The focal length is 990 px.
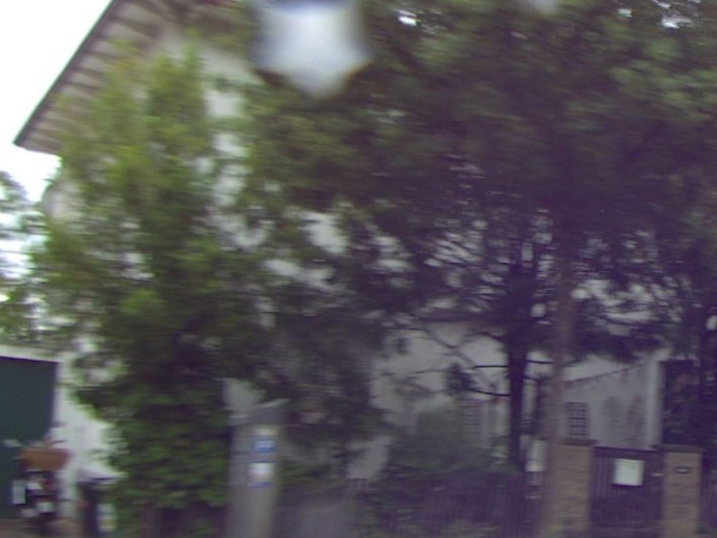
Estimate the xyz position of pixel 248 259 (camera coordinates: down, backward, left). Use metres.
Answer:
(-0.07, -10.74, 1.07)

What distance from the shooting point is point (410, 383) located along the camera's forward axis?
13.7 m

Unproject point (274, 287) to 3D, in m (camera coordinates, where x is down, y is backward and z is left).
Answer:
(0.19, -10.34, 0.79)

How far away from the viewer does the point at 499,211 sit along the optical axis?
29.6 feet

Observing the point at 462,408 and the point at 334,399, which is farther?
the point at 462,408

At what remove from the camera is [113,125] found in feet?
32.6

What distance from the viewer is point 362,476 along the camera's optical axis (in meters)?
13.2

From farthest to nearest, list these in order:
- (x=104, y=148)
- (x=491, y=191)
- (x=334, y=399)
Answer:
(x=334, y=399), (x=104, y=148), (x=491, y=191)

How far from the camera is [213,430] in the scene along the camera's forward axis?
11.2 m

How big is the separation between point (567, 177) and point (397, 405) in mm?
6767

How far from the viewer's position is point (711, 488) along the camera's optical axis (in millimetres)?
13020

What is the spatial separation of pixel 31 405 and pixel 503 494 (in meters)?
7.36

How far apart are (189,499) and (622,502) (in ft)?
18.0

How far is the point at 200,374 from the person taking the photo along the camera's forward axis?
11.0m

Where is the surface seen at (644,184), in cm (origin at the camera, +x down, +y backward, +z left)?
(-69, -790, -230)

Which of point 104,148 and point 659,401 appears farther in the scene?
point 659,401

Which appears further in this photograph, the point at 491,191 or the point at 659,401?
the point at 659,401

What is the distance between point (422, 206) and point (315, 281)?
1690 millimetres

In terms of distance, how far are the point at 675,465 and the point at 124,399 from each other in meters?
6.95

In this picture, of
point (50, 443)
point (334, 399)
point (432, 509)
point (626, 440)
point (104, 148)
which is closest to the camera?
point (104, 148)

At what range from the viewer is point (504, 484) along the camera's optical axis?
1205 cm

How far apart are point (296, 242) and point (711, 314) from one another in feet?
21.0

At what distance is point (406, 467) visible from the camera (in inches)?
457
